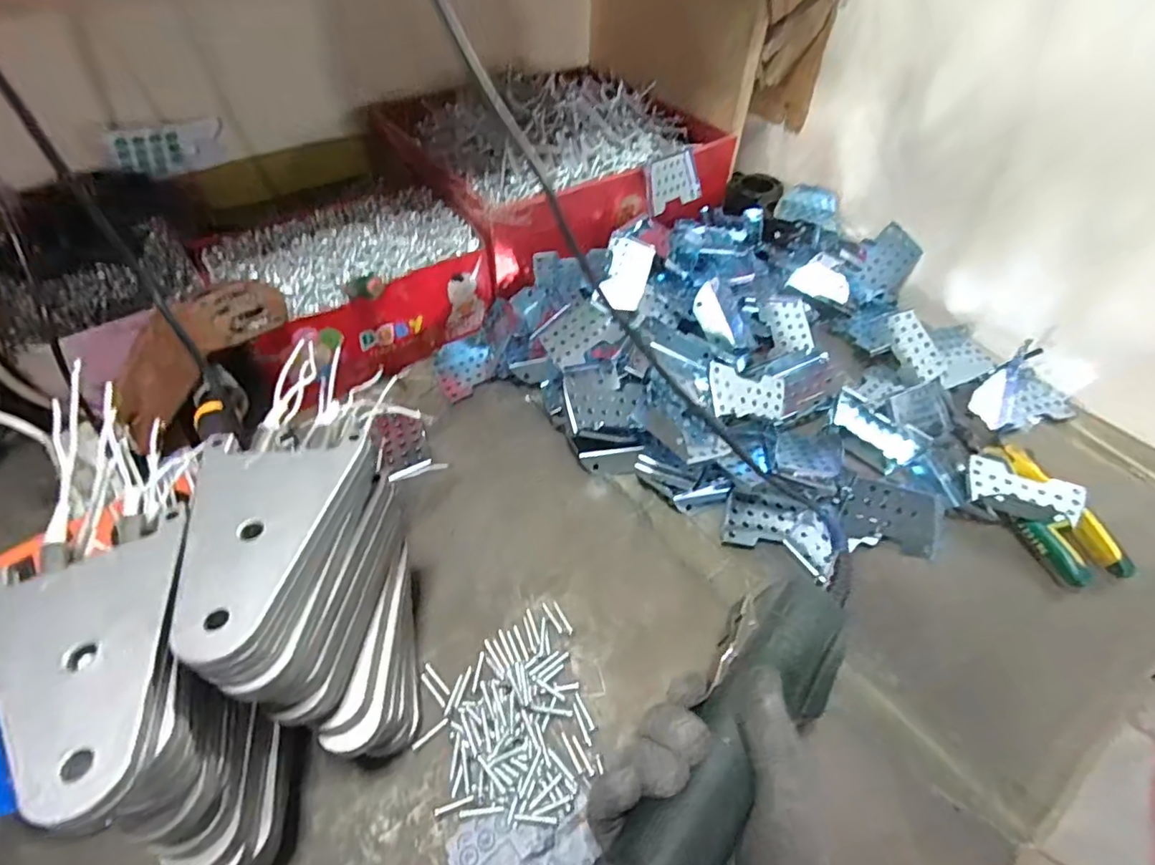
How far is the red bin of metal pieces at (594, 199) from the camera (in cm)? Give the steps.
Edge pixels: (372, 146), (735, 143)
Physical size ≈ 38.0 cm
Apparent size = √((735 − 372)² + (146 − 143)²) = 363 px
Focal length ≈ 560 px
Depth = focal length × physical size / apparent size = 560 × 38.0 / 363 = 58.6 cm
